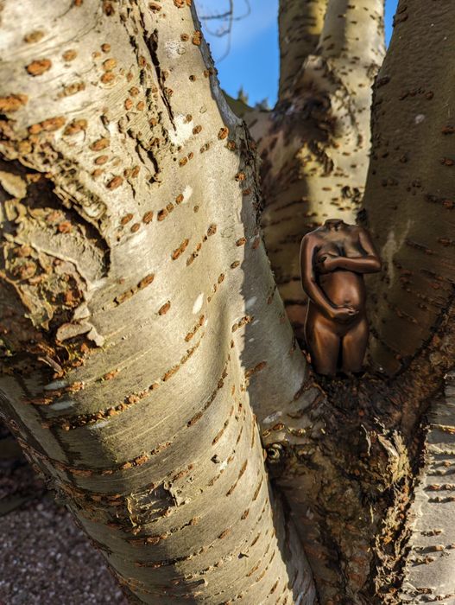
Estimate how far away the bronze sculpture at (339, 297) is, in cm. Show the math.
Opposite edges: (336, 218), (336, 374)
Physical size: about 10.3 cm
Apparent size = 374 - 218 = 156 px
Focal length: about 490 px
Depth = focal length * physical size / apparent size = 490 * 10.3 / 156 = 32.4 cm
